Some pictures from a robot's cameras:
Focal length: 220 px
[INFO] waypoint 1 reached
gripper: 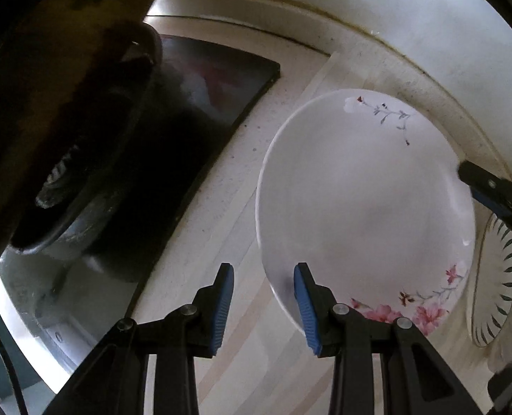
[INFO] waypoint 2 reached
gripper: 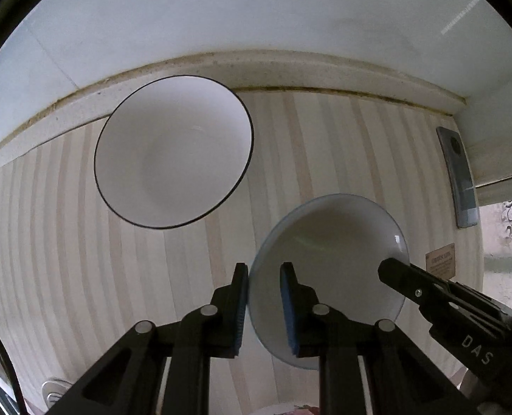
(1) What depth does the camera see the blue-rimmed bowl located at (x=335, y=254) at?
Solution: around 14.4 cm
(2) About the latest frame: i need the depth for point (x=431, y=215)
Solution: around 21.1 cm
